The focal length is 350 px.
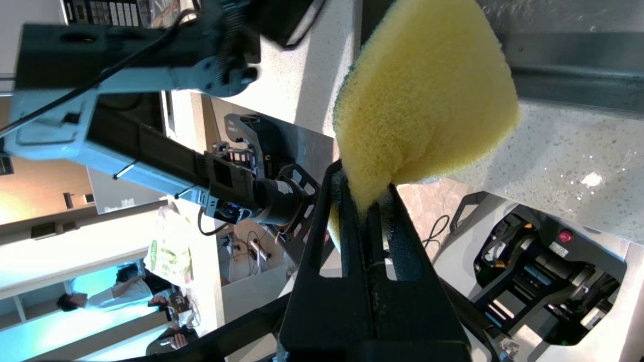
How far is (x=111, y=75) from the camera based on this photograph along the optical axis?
321 millimetres

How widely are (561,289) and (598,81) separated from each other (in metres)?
0.726

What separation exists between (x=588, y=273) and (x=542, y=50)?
2.398 feet

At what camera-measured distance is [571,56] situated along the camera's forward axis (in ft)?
1.524

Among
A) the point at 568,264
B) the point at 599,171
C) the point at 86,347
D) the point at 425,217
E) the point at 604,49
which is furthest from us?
the point at 86,347

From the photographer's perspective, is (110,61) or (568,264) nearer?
(110,61)

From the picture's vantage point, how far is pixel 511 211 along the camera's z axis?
1.016 metres

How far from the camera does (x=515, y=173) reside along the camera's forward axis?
0.351 meters

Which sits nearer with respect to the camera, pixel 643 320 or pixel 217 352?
pixel 217 352

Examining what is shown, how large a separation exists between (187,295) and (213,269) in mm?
562

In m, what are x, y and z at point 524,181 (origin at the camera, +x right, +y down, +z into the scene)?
(0.200, 0.001, 0.345)

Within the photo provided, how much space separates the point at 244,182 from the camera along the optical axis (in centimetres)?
61.1

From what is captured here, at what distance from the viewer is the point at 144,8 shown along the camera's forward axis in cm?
111.6

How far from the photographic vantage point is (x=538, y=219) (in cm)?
94.0

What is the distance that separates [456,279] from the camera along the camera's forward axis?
1.185 meters

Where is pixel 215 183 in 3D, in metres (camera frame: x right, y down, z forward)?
(-0.167, 0.003, 0.551)

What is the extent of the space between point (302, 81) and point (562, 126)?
16.48 inches

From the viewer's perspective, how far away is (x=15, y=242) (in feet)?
9.244

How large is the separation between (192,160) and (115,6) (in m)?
0.919

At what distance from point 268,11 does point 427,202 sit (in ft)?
4.133

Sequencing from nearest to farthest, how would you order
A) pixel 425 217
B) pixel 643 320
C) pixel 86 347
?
pixel 643 320 < pixel 425 217 < pixel 86 347

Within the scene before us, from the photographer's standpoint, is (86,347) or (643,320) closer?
(643,320)

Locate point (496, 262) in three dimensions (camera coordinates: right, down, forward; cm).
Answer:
(54.2, 25.3, 108.4)
